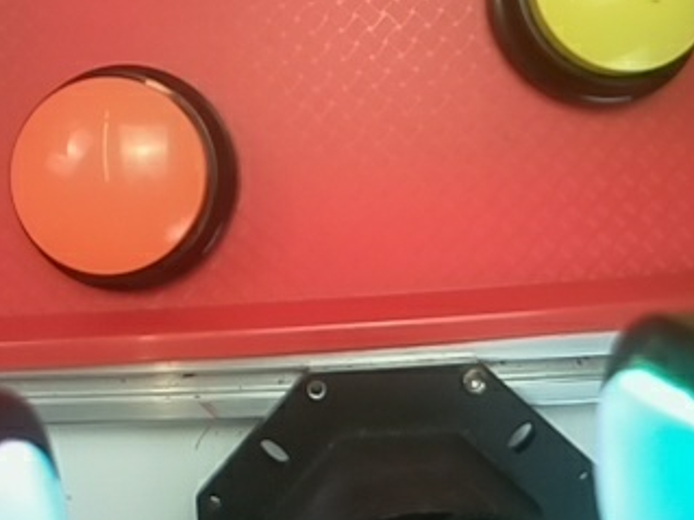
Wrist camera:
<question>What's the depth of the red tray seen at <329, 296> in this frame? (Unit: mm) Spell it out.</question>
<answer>two hundred eighty-nine millimetres</answer>
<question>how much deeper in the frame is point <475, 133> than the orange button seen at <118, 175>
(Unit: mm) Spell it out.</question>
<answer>thirty-nine millimetres</answer>
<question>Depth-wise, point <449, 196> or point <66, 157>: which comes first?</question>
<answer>point <66, 157></answer>
